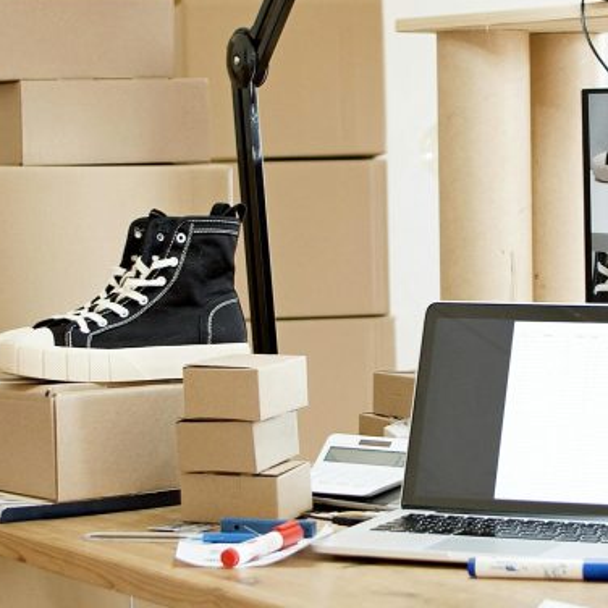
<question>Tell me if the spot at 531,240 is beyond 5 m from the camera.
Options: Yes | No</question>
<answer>No</answer>
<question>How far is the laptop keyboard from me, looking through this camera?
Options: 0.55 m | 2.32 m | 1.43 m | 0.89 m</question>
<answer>2.32 m</answer>
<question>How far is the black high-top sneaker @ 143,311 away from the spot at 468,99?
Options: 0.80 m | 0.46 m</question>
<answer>0.46 m</answer>
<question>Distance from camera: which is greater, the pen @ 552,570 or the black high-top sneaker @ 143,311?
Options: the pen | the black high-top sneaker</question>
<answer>the black high-top sneaker</answer>
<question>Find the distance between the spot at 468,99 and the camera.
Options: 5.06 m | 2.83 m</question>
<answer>2.83 m</answer>
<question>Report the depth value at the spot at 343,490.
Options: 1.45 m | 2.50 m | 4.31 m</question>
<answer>2.50 m</answer>
